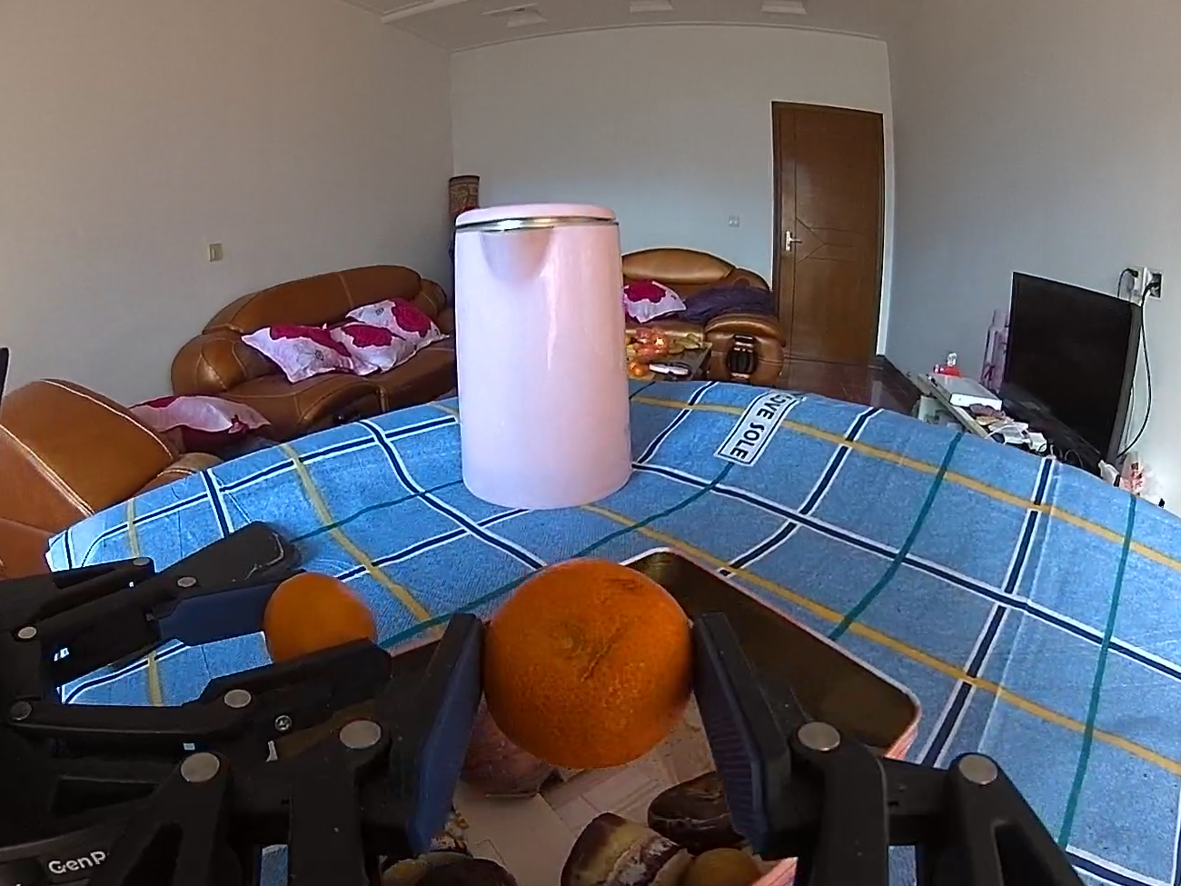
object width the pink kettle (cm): 12.3
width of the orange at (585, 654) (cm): 4.3
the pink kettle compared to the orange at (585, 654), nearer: orange
